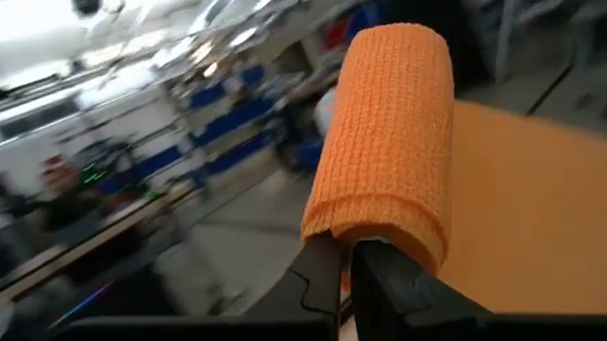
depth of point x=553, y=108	2.84 m
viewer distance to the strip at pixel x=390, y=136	0.11 m
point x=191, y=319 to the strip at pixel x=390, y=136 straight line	0.08 m
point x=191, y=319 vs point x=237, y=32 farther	Point x=237, y=32
